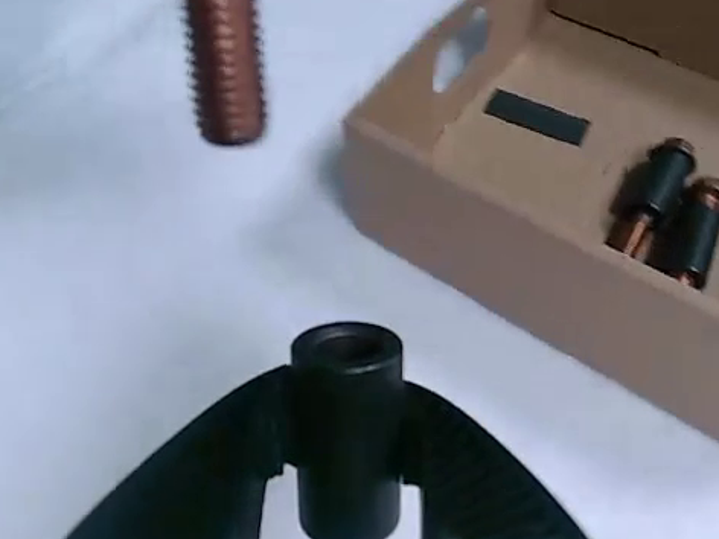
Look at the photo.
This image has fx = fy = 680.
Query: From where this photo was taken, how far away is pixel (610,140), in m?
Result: Approximately 0.323 m.
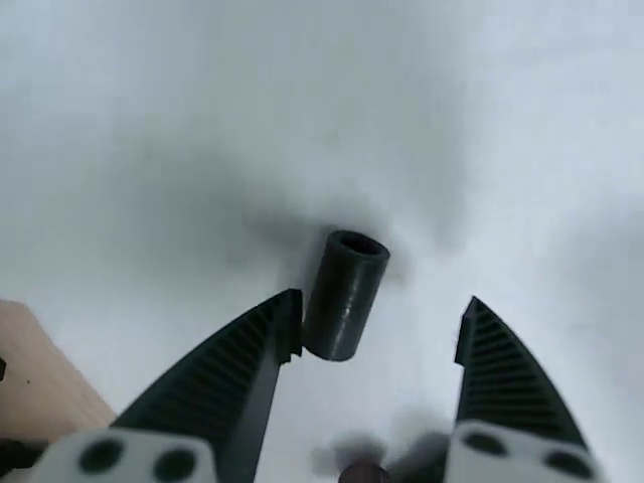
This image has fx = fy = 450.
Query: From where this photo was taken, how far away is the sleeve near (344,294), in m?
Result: Approximately 0.118 m.
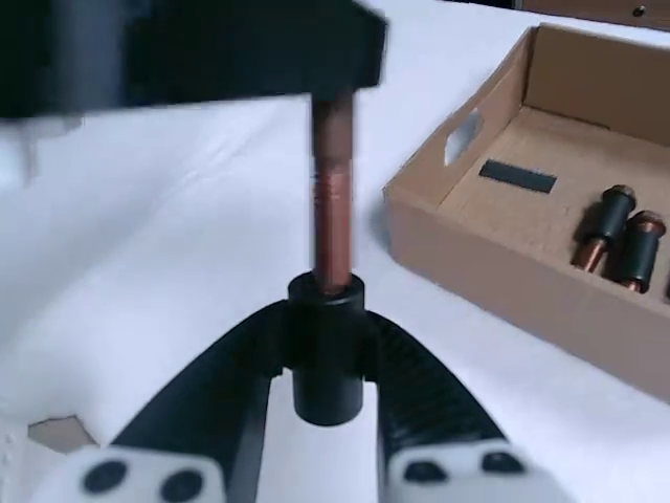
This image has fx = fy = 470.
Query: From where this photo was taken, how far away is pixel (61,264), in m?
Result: Approximately 0.347 m.
